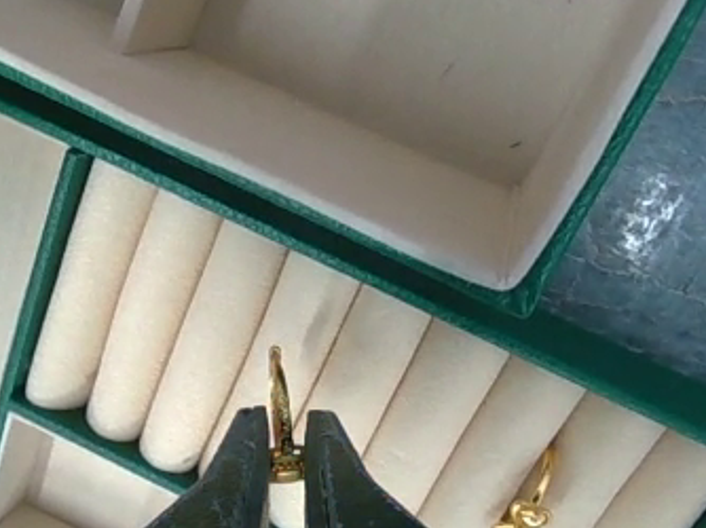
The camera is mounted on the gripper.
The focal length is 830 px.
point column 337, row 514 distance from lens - 3.6 inches.
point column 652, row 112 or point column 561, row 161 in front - Point column 561, row 161.
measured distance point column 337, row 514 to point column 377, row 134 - 3.7 inches.
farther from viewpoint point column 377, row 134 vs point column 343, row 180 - Point column 377, row 134.
